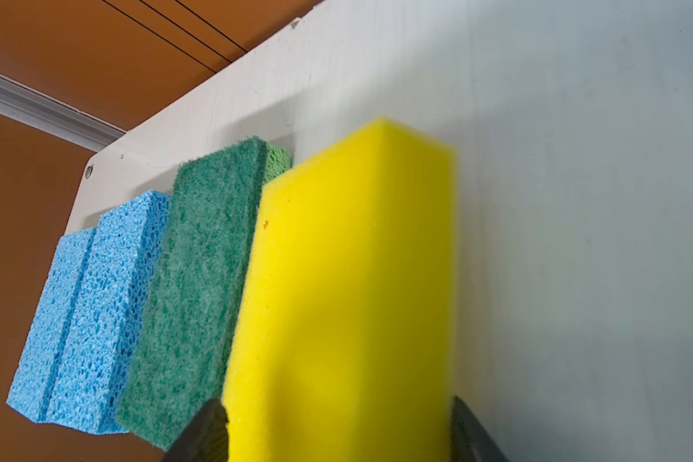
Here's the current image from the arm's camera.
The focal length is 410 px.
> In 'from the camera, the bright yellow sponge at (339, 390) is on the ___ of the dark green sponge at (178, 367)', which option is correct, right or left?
right
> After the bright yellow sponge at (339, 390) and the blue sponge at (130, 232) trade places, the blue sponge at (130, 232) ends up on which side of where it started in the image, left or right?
right
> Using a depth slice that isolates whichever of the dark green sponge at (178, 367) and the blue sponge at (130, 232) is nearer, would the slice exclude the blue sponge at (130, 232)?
yes
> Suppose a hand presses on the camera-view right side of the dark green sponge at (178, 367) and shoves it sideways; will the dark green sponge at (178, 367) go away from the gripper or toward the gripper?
away from the gripper
